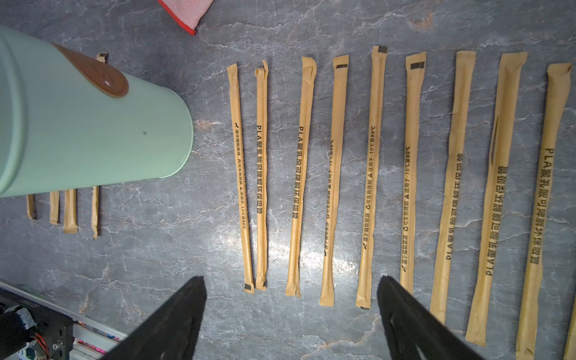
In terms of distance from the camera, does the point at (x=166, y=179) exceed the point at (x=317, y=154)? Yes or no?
yes
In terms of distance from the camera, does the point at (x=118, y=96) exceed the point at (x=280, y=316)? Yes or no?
no
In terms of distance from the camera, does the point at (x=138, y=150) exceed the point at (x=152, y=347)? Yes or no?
yes
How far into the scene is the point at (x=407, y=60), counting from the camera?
about 18.0 centimetres
